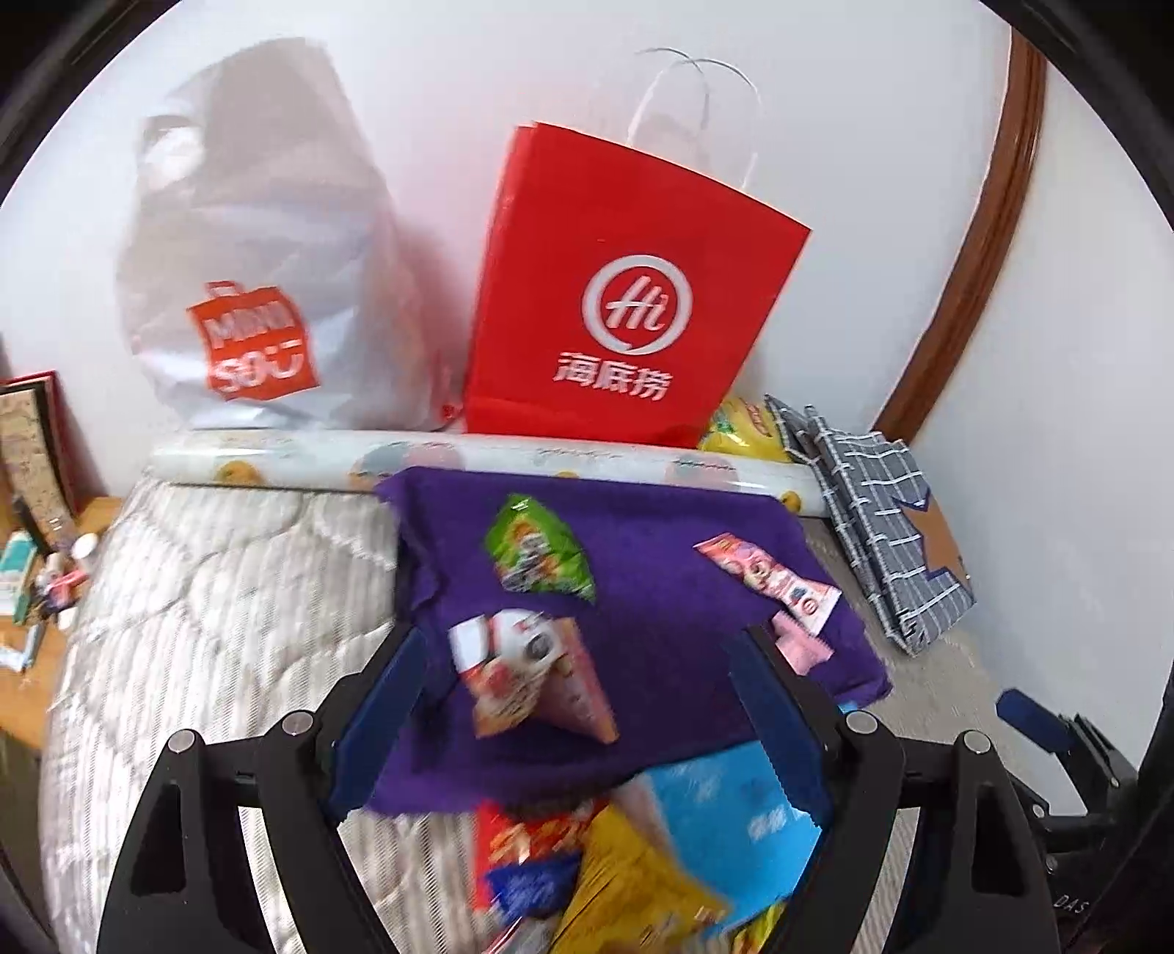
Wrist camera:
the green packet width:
0.059 m
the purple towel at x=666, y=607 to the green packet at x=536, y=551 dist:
0.108 m
